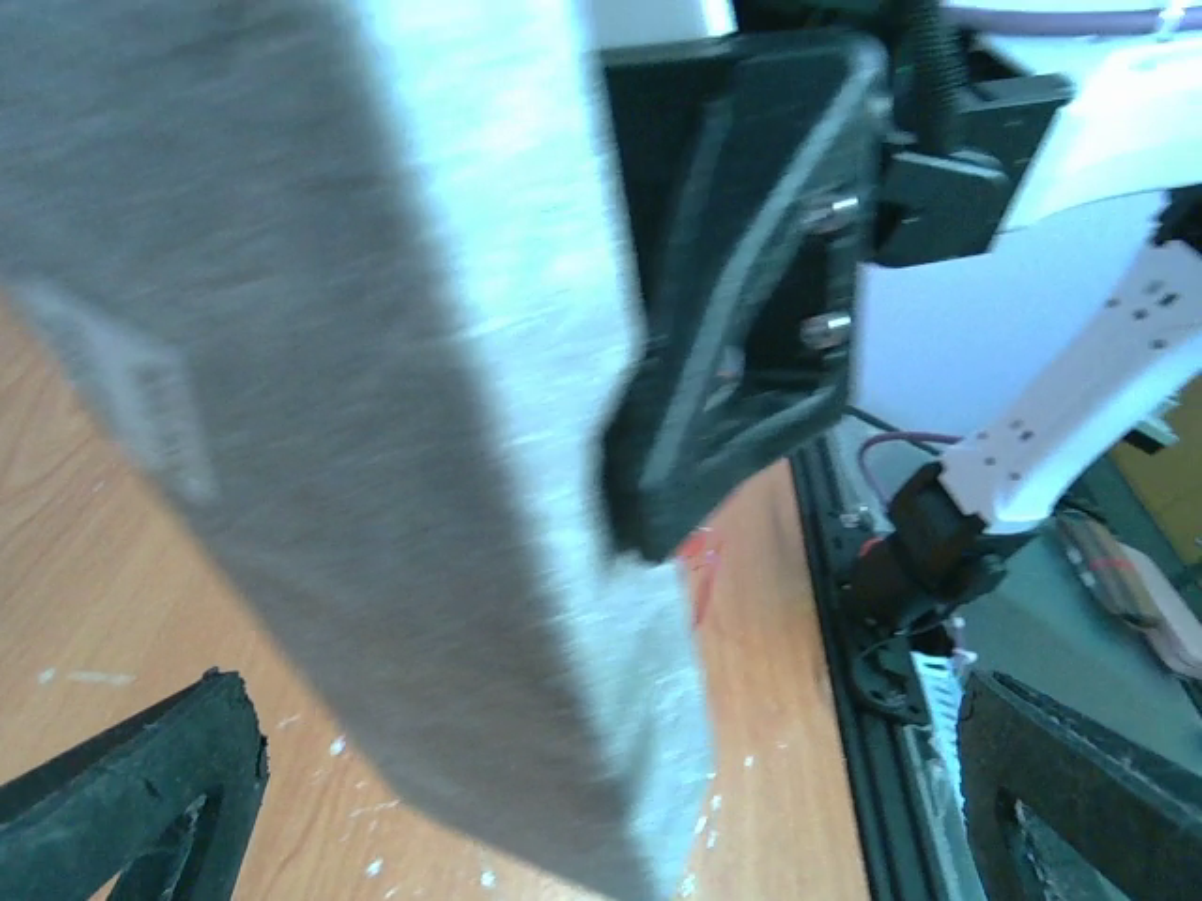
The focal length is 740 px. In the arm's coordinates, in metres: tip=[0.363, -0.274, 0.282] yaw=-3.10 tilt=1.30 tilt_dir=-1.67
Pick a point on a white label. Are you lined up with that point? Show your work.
White label: at (132, 374)
Spot straight below the gripper: (605, 721)
Offset right in the image: about -0.065 m
Offset up in the image: about 0.017 m
Image right, in the arm's axes = (cos(yaw), sin(yaw)) = (cos(-3.10), sin(-3.10)) = (-0.999, -0.042)
Image up, in the arm's axes = (-sin(yaw), cos(yaw)) = (0.042, -0.999)
Move = offset right * image right + offset up * image up = -0.065 * (-0.999, -0.042) + 0.017 * (0.042, -0.999) = (0.066, -0.014) m
Target = tip + move = (0.363, -0.274) + (0.066, -0.014) = (0.429, -0.288) m
Length of the move = sqrt(0.066^2 + (-0.014)^2) = 0.067 m
Lined up (within 0.02 m)? 0.067 >= 0.02, so no
